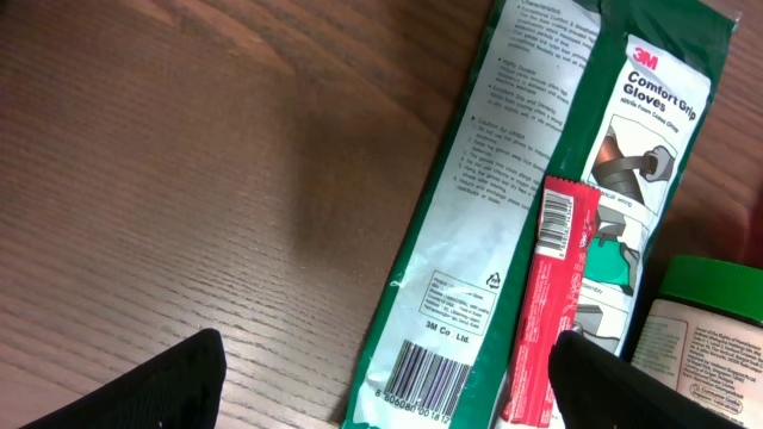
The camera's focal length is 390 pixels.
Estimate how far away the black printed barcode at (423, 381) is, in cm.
19.5
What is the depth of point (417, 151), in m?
0.202
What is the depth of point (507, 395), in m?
0.189
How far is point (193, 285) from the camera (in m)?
0.188
